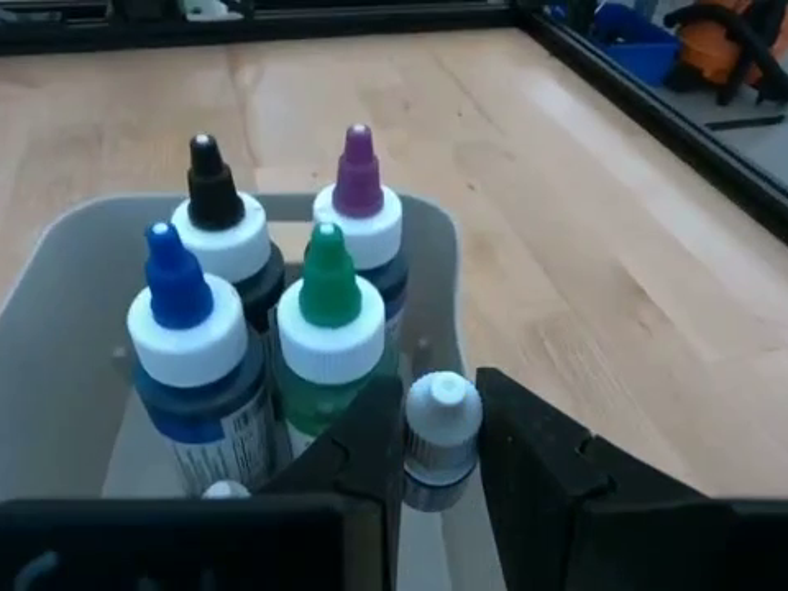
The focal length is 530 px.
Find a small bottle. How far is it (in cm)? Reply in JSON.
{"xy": [199, 380], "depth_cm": 13.2}
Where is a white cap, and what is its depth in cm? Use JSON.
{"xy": [444, 404], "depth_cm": 9.1}
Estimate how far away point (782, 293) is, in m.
0.295
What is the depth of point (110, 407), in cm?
20.8
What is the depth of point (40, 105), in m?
0.384
